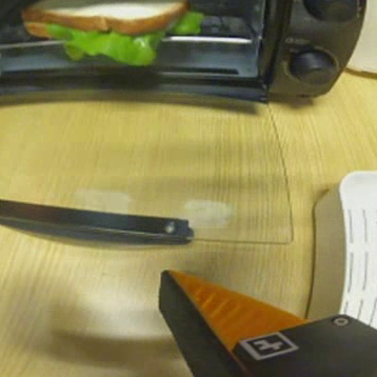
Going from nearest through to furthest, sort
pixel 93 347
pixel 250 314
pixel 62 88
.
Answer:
pixel 250 314
pixel 93 347
pixel 62 88

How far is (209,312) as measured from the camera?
4.58 inches

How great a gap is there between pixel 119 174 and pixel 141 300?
108mm

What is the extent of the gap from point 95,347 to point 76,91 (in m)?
0.24

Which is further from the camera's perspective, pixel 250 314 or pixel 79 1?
pixel 79 1

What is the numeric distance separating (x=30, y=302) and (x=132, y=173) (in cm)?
13.0

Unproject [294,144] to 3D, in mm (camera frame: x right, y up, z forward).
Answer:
(90, 38, 276)

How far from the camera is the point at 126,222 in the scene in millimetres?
197

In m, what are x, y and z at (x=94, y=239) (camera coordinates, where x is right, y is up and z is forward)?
(-0.061, -0.040, 0.221)

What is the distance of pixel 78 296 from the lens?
0.678 feet

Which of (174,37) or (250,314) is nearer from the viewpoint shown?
(250,314)

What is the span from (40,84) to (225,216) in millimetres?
204

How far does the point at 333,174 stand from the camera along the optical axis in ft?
0.86

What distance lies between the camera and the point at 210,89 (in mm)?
280

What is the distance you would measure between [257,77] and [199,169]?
106mm

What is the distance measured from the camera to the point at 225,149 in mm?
270

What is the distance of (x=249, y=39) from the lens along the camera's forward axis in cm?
26.4

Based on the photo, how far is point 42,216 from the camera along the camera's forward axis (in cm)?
19.9

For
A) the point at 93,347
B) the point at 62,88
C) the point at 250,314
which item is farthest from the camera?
the point at 62,88

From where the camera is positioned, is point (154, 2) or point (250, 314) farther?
point (154, 2)

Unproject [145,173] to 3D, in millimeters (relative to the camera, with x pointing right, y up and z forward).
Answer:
(-32, 13, 257)

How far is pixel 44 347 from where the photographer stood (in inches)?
7.37
